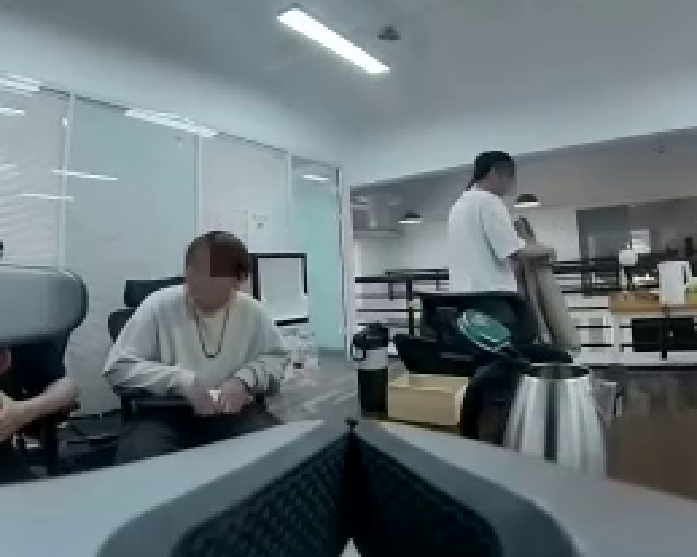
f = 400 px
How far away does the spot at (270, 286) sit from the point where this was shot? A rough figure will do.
Maybe 239 cm.
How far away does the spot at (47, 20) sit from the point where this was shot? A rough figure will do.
Maybe 221 cm.
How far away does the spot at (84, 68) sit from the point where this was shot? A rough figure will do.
Maybe 247 cm.
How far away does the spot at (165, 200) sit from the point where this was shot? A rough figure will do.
Maybe 298 cm.
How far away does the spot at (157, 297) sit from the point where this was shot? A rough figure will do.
Maybe 143 cm.
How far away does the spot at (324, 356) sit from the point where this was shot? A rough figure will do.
Maybe 448 cm.
